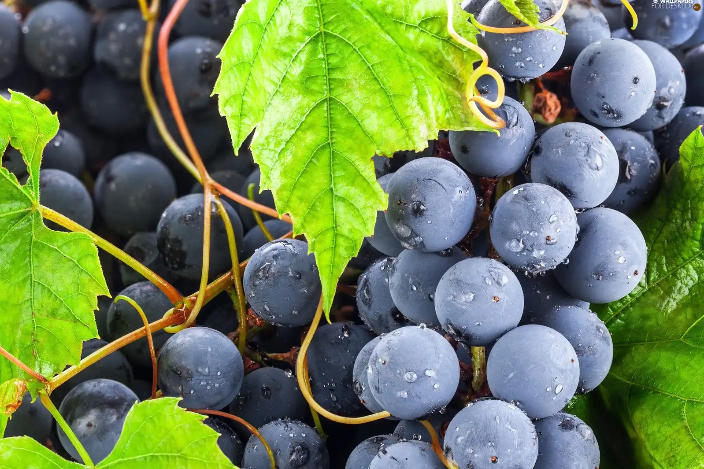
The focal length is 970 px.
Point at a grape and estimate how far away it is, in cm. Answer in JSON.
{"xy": [604, 257], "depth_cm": 15.8}
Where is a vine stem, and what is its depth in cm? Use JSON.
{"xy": [117, 255], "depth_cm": 18.2}
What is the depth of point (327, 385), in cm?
17.6
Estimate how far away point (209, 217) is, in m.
0.19
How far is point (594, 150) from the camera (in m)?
0.16
